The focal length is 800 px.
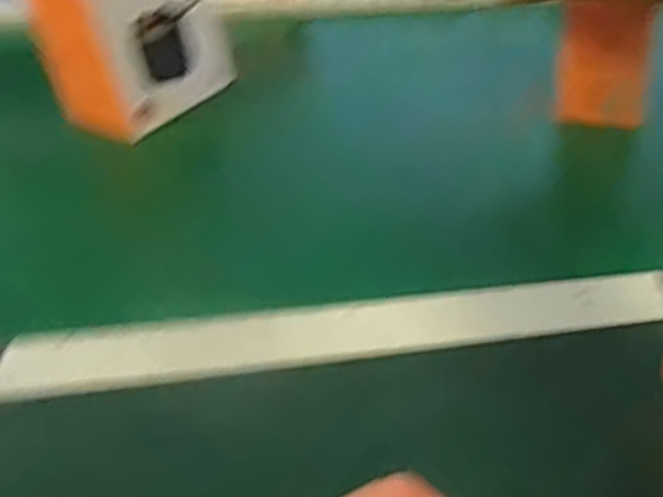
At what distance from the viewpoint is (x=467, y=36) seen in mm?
806

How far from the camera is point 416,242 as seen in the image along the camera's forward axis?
86.5 cm

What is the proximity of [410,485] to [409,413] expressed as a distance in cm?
11.7

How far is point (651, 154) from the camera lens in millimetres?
568

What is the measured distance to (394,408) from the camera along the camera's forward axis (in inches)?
16.08

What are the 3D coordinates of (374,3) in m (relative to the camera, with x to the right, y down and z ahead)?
(0.047, -0.222, 0.780)

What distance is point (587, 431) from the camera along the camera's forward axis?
37.7 centimetres

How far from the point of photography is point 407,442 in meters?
0.397

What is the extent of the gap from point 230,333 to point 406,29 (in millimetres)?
465

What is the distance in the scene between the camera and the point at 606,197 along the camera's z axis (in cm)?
59.3

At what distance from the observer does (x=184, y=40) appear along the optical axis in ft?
2.065

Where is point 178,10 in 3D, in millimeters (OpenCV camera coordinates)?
(-96, -161, 623)

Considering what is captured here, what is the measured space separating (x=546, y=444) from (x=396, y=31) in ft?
1.744

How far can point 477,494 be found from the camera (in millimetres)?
368

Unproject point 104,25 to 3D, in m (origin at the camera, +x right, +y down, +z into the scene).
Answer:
(-0.133, -0.136, 0.578)
